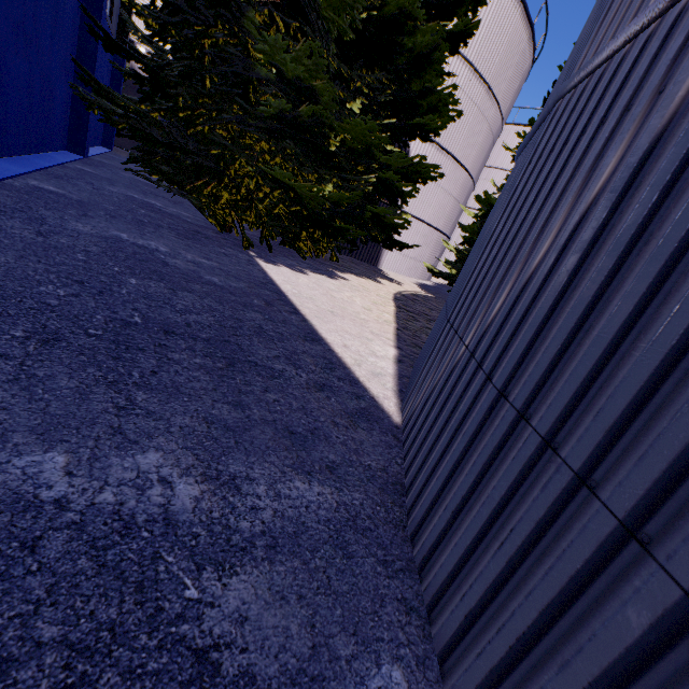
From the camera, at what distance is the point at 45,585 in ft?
3.71

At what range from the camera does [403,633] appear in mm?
1426

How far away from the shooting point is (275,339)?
147 inches

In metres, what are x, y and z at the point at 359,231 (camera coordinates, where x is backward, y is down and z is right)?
(-8.44, -2.76, 0.36)

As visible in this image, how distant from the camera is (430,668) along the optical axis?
1346 millimetres

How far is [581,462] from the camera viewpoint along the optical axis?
1.08 meters

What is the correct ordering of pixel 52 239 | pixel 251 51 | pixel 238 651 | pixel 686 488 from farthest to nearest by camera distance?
pixel 251 51 → pixel 52 239 → pixel 238 651 → pixel 686 488

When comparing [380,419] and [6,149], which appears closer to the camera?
[380,419]

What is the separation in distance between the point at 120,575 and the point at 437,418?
176 cm

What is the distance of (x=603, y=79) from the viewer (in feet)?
6.18

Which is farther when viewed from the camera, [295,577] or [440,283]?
[440,283]

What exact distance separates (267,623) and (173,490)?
71 centimetres

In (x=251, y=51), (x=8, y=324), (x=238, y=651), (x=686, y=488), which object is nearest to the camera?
(x=686, y=488)

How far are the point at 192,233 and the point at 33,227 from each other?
3384 millimetres

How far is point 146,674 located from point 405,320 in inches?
270

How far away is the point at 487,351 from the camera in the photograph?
1902 millimetres

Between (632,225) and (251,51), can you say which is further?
(251,51)

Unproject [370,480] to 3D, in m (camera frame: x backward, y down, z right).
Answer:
(-2.22, 0.88, 0.17)

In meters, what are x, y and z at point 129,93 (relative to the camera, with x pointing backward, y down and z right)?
(-24.19, -17.65, -15.08)

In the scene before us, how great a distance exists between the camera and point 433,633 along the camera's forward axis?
4.79ft

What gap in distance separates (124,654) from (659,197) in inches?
88.3

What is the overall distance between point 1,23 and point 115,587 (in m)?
8.96

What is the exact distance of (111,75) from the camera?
59.3 feet
